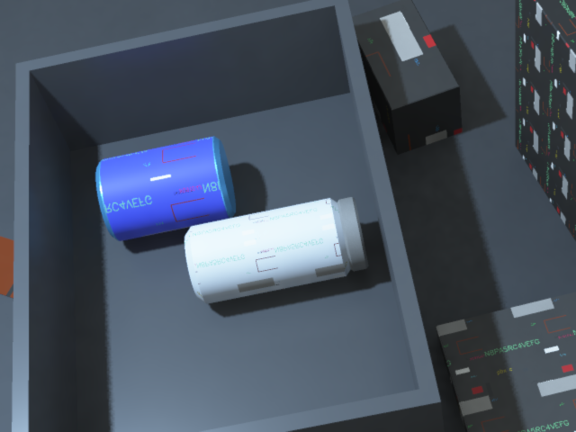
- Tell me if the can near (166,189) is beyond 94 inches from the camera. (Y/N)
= N
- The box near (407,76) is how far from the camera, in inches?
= 39.9
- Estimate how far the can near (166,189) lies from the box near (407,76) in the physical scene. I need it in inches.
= 9.2
